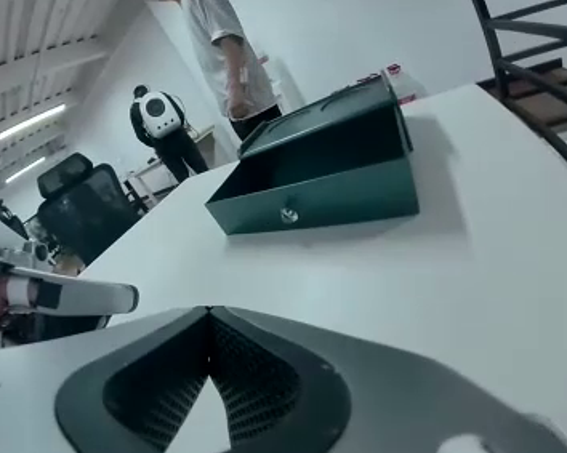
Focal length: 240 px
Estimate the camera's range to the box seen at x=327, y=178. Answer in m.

Estimated at 0.227 metres.

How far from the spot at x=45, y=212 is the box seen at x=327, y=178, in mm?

Around 1376 millimetres.

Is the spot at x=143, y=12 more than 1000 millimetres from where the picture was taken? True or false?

True.

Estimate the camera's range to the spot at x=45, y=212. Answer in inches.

Close to 33.3 inches.

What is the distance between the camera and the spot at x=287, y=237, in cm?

The spot at x=287, y=237 sits about 27.9 centimetres away.

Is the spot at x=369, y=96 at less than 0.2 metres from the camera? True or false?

False.

